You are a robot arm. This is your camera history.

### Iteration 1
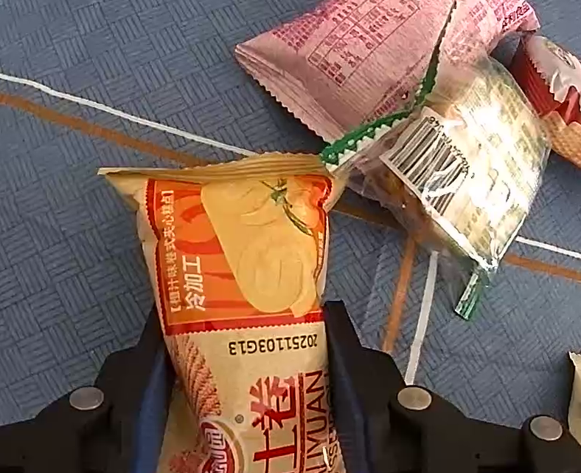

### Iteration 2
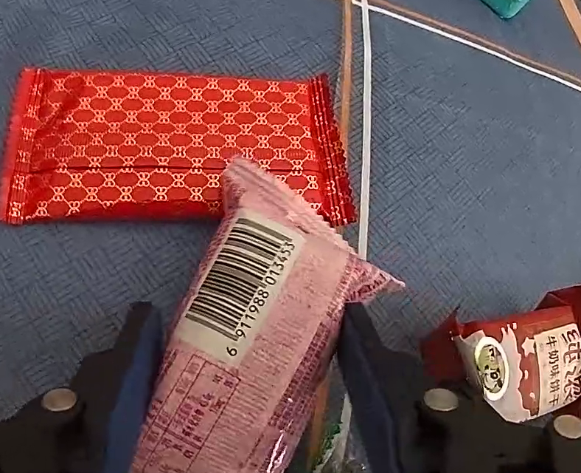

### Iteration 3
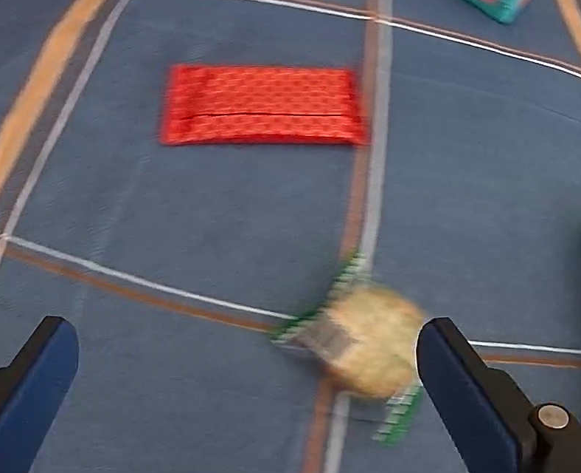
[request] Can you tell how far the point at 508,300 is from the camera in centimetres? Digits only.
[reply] 23.6
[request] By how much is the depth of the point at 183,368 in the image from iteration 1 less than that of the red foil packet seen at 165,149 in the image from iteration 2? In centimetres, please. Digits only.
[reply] 4.9
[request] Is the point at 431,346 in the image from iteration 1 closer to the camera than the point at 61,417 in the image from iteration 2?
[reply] No
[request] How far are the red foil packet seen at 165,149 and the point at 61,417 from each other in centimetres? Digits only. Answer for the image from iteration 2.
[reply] 9.6
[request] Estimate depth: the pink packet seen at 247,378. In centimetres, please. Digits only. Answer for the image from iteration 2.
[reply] 10.8
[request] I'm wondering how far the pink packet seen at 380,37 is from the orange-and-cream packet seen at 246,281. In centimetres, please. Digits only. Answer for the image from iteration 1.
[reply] 7.6
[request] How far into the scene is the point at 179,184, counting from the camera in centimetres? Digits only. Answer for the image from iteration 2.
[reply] 14.1
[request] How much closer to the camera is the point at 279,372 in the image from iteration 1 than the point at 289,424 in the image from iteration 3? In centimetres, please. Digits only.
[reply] 11.1
